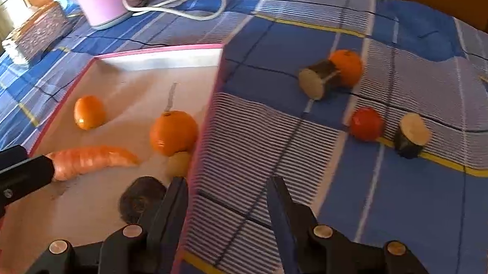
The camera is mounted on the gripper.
grip width for the small orange at 174,132: 4 cm
the large orange at 348,63 observed depth: 23 cm
camera range to the red tomato: 19 cm
closest between the tray and the small orange at 174,132: The small orange
